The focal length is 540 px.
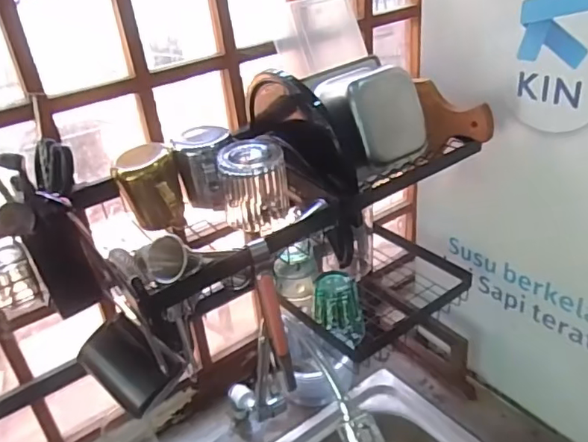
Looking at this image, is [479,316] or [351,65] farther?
[479,316]

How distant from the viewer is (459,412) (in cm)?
93.8

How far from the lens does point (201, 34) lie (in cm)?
75.4

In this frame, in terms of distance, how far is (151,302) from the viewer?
0.51 m

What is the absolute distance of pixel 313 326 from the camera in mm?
818

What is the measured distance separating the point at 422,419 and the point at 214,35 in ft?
2.40

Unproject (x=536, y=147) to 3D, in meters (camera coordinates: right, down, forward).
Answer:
(0.334, -0.102, 0.747)

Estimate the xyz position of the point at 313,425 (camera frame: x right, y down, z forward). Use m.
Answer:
(0.035, 0.365, 0.967)

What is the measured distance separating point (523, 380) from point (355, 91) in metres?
0.59

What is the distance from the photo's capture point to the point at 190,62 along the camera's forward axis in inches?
29.87

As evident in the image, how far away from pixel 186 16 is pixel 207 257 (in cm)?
37.6

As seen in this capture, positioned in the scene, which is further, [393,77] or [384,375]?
[384,375]

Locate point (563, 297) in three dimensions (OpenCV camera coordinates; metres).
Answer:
(0.395, 0.112, 0.792)

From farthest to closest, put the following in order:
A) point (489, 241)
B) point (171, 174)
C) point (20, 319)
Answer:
1. point (489, 241)
2. point (20, 319)
3. point (171, 174)

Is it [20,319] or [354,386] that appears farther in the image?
[354,386]

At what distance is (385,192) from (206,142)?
9.56 inches

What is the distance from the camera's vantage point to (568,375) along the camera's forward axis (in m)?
0.84

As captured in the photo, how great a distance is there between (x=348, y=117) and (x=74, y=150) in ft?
1.18

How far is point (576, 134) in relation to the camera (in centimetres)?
69.1

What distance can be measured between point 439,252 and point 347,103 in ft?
1.32

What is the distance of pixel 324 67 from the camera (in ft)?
2.55

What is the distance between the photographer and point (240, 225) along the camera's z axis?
0.72 m

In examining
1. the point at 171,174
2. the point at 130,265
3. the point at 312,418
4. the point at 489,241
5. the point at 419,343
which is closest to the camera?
the point at 130,265
